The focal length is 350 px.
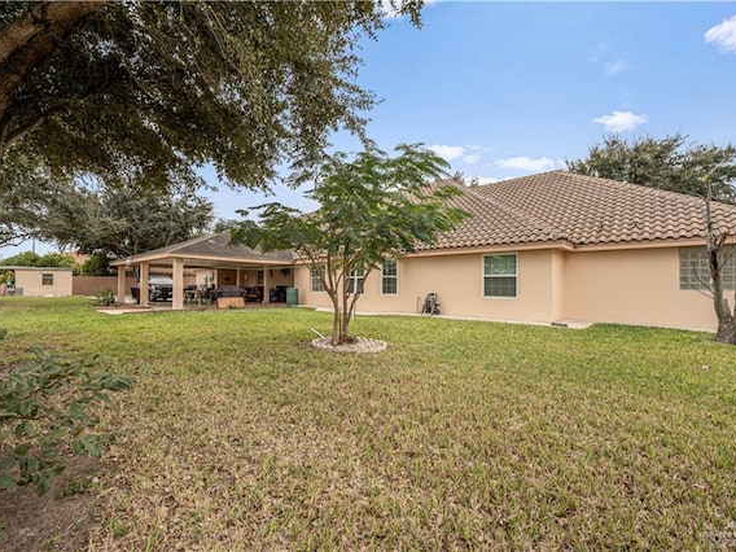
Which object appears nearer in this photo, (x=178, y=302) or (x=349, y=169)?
(x=349, y=169)

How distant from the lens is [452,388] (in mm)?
4693

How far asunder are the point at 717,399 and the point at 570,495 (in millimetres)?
3258

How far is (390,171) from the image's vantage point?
6258 millimetres

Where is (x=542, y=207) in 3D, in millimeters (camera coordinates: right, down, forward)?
(6436, -2528, 13282)

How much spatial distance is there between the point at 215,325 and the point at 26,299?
2046cm

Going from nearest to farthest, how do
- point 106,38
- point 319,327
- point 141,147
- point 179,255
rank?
point 106,38, point 141,147, point 319,327, point 179,255

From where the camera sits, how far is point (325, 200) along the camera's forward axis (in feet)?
20.7

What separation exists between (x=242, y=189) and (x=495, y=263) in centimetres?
805

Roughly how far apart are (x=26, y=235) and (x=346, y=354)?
21769 millimetres

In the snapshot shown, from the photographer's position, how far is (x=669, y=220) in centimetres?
1004

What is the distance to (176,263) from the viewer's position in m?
14.7

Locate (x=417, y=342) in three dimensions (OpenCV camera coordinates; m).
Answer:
(1.06, 1.44, 7.67)

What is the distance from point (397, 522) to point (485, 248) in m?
10.1

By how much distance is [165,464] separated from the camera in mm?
2810

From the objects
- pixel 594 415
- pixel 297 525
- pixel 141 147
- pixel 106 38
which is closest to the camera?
pixel 297 525

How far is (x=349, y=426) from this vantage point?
11.6ft

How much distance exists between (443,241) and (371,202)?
6984mm

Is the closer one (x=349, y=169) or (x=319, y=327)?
(x=349, y=169)

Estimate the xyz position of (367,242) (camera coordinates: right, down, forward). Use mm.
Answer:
(-23, -606, 6455)

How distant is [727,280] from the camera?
9.34 metres

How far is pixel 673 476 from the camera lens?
274 centimetres

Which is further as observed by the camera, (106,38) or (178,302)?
(178,302)
